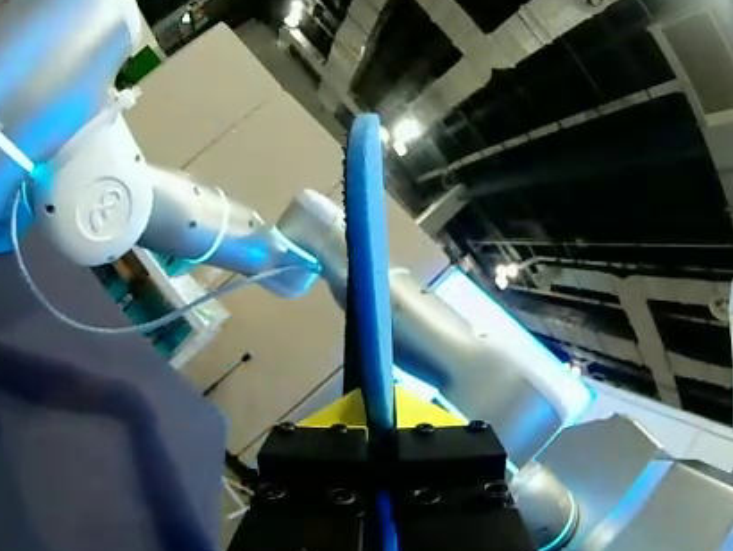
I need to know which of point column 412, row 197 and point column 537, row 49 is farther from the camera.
Point column 412, row 197.

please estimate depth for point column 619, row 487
1.2 ft.

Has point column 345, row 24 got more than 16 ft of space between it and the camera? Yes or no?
Yes.

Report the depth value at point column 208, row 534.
1.7 ft.

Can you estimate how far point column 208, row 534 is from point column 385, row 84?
25.6 ft.

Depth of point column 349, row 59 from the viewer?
23.3 ft.

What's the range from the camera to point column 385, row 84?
22.9 ft.

